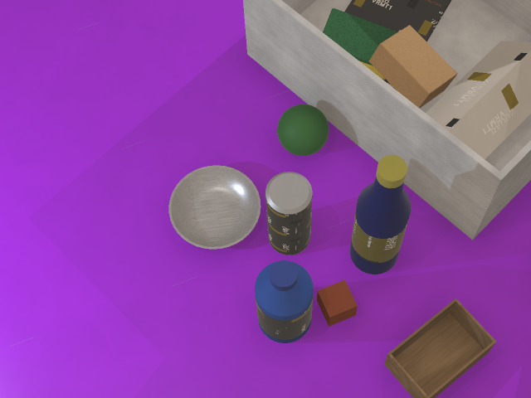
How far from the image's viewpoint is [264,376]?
1.06 m

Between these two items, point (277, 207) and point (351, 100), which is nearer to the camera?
point (277, 207)

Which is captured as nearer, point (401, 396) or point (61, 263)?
point (401, 396)

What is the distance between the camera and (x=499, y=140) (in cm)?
113.0

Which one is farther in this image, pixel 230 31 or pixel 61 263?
pixel 230 31

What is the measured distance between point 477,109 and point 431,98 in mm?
81

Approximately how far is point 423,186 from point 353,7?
0.30 metres

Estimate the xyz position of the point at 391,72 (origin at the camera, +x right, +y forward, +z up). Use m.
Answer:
(0.161, 1.157, 0.162)

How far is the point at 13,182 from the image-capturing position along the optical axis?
1181mm

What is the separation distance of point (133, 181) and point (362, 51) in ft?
1.13

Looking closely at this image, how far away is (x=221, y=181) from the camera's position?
1.16 meters

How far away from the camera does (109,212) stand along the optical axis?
1.16 m

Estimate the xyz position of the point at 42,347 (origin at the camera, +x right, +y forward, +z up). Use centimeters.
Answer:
(-26.8, 108.6, -17.8)

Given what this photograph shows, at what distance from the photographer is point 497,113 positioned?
1.12 m

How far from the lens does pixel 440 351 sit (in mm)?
1067

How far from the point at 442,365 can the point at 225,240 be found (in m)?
0.30

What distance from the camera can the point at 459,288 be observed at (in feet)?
3.62

